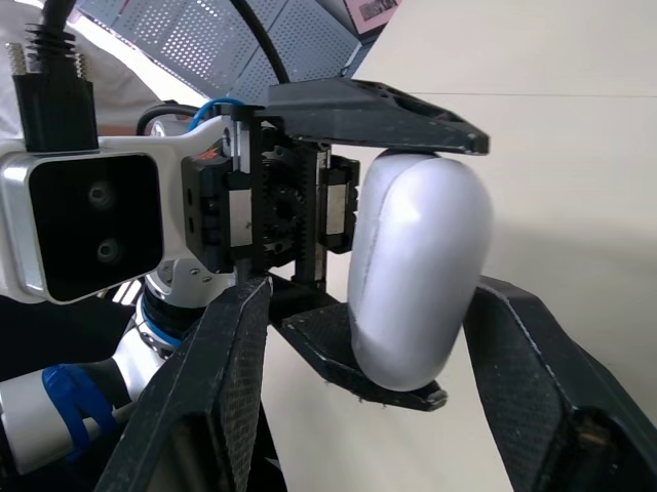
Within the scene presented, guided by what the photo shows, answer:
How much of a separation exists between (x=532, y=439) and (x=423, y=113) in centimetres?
6.0

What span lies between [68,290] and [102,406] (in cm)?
20.9

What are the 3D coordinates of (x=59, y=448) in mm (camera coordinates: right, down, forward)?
(-182, 134, 266)

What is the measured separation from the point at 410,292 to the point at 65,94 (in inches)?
4.56

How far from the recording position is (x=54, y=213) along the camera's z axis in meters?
0.11

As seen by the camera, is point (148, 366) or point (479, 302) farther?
point (148, 366)

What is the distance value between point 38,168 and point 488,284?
0.390 feet

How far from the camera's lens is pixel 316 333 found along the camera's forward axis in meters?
0.11

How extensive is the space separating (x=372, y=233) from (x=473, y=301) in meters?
0.03

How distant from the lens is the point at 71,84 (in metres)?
0.12

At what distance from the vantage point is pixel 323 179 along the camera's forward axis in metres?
0.14

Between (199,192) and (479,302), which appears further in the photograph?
(199,192)

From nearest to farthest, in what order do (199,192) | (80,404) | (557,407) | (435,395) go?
(557,407) → (435,395) → (199,192) → (80,404)

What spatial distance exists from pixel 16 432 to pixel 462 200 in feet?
1.04

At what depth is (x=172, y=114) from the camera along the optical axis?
22.1 centimetres

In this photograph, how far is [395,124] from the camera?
0.08 metres

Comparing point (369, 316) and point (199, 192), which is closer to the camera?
point (369, 316)

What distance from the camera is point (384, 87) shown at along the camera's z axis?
8.6cm

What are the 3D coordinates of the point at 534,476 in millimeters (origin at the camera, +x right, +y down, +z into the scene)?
(33, 37, 64)

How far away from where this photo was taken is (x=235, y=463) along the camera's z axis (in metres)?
0.07

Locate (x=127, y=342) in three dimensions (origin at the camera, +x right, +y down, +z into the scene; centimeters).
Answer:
(-15.2, 7.1, 29.8)

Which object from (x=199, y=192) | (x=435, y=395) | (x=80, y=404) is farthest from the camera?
(x=80, y=404)

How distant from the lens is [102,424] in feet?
0.92
